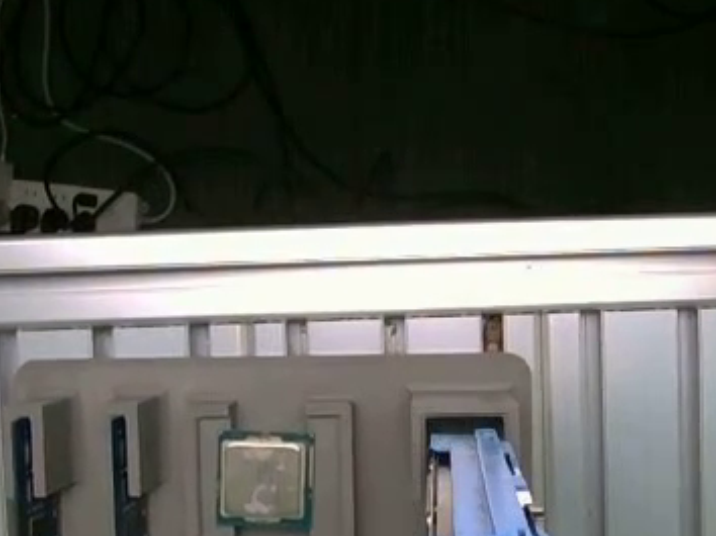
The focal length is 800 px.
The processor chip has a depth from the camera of 31.0cm.
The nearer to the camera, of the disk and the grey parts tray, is the disk.
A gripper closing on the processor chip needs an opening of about 3.6cm.
